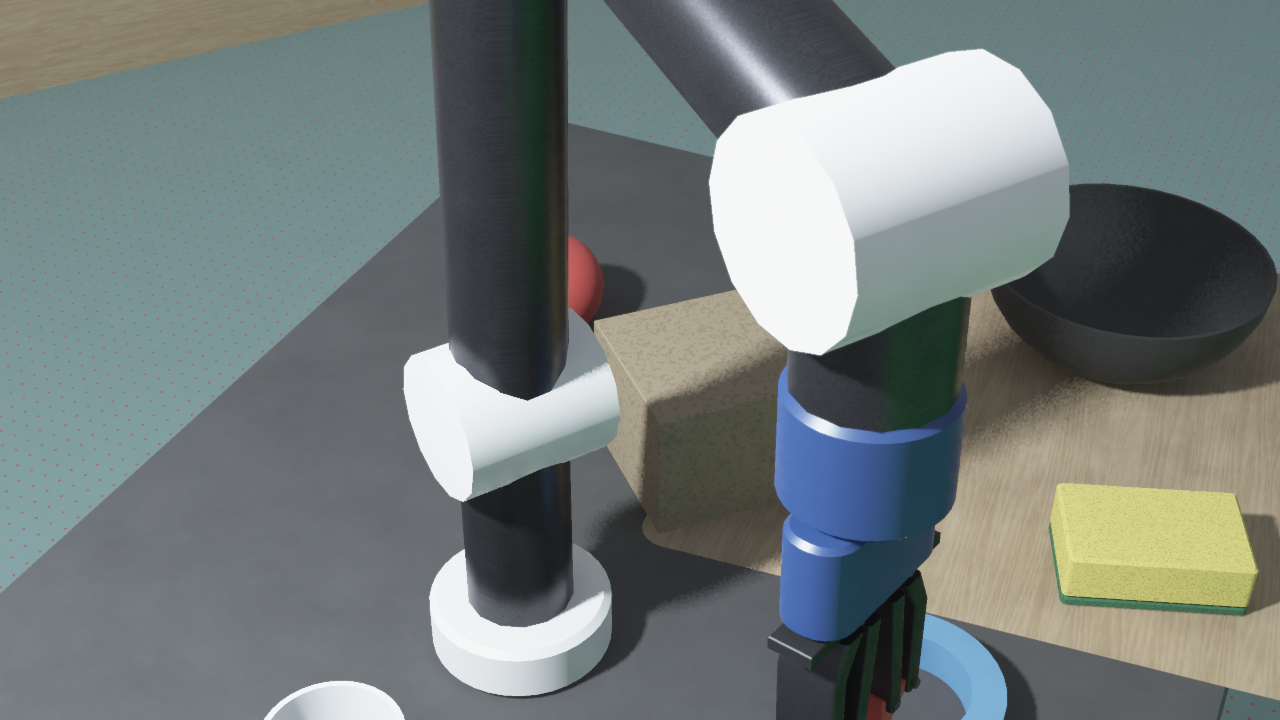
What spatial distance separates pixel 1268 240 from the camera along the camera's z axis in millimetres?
2908

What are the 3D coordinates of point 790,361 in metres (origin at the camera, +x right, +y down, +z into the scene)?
(0.050, 0.001, 0.569)

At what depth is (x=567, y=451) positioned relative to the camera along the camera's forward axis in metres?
0.861

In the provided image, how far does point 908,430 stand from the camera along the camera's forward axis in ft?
1.829

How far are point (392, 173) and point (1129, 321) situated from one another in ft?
6.714

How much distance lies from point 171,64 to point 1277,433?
2.745 metres

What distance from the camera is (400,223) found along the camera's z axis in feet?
9.643

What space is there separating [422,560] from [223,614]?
0.119 m

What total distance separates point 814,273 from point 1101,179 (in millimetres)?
2688

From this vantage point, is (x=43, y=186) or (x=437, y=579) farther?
(x=43, y=186)

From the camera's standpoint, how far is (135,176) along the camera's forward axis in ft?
10.049

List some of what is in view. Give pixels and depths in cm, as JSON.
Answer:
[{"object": "bowl", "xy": [1141, 287], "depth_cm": 123.5}]

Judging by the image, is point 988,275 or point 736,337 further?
point 736,337

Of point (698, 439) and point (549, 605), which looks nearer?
point (549, 605)

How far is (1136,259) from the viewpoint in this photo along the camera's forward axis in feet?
4.070

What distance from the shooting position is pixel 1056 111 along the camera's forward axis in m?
3.276

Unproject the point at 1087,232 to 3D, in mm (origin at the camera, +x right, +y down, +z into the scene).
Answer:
(327, -93, 1245)

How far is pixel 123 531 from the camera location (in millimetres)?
1040
